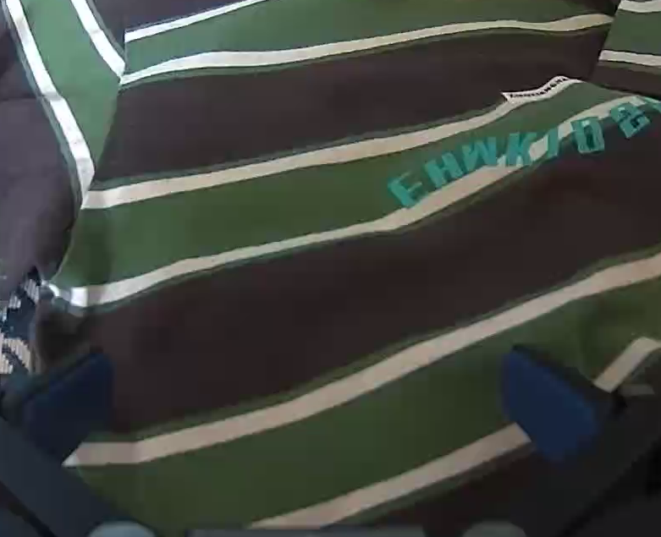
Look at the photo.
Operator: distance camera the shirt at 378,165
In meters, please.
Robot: Somewhere near 0.21 m.
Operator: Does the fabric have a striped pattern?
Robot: Yes, the fabric is covered in stripes.
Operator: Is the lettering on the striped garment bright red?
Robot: No, the lettering on the garment is teal green.
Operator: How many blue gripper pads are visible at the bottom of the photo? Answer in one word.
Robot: Two
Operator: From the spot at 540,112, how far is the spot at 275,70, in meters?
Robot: Straight line: 0.10 m.
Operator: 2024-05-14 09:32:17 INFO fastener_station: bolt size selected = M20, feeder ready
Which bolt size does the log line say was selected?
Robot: The log line says the selected bolt size was M20.
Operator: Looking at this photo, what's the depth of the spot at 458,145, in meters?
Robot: It's roughly 0.21 m from the lens.
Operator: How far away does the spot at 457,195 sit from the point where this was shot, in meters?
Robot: About 0.20 m.
